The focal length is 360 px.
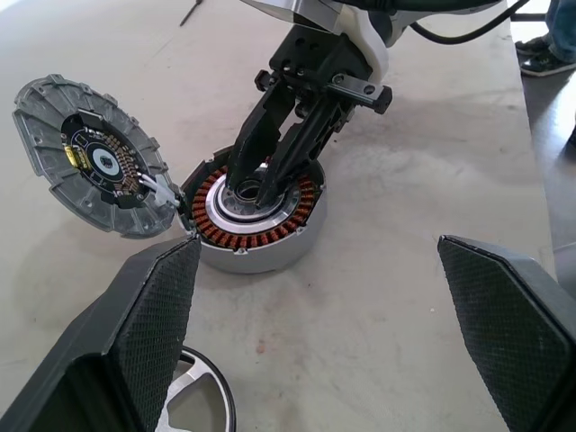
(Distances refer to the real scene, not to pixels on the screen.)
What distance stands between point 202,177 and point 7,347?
0.15 m

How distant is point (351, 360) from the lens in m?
0.18

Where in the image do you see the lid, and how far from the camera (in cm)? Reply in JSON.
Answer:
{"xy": [91, 166], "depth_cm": 17.4}

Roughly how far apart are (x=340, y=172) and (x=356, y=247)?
0.221 feet

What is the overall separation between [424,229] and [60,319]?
9.07 inches

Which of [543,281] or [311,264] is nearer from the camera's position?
[543,281]

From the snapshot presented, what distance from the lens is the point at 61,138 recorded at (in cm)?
16.2

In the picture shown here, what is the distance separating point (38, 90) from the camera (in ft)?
0.52

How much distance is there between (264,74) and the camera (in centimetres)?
23.6

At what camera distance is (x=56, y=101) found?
168 mm

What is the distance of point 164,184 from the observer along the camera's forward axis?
8.34 inches

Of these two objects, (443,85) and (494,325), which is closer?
(494,325)

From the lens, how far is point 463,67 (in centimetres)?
33.9

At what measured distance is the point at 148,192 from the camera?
0.657 ft

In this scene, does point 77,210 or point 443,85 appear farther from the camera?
point 443,85

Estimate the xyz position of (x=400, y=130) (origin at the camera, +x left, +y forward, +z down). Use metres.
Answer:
(-0.089, 0.288, -0.071)

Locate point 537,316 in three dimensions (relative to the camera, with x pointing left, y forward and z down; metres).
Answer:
(-0.045, 0.064, 0.018)

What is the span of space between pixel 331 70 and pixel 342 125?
1.45 inches
